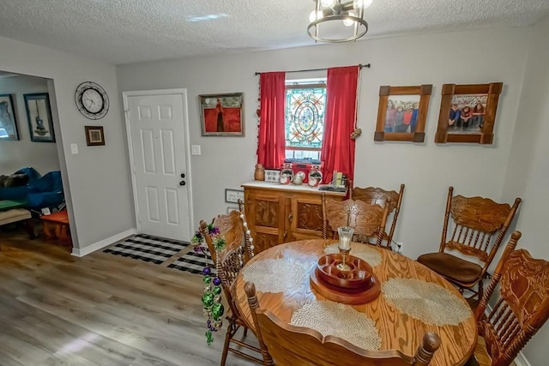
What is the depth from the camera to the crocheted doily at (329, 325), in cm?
105.5
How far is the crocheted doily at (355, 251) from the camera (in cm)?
174.3
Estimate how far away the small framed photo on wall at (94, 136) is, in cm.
328.2
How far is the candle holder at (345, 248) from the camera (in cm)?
139.5
